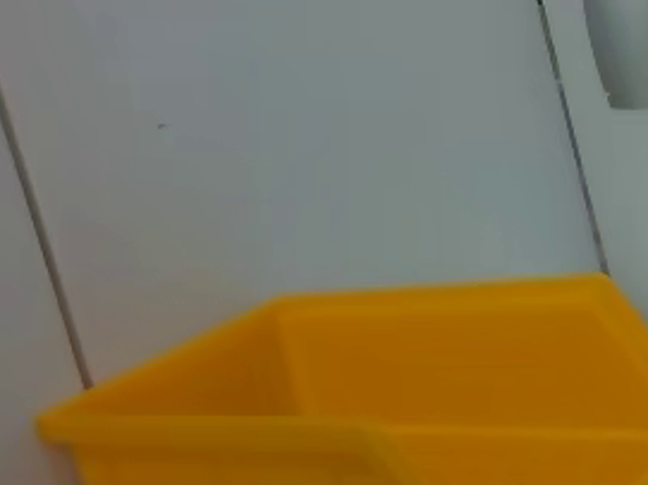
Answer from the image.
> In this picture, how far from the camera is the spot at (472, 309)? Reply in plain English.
Roughly 58.3 centimeters from the viewpoint.
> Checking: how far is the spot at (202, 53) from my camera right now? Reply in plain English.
I'd estimate 66.6 centimeters.
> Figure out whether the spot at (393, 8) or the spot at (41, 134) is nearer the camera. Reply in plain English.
The spot at (41, 134), by the look of it.
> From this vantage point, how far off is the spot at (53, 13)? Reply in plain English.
Looks like 60.5 centimeters.
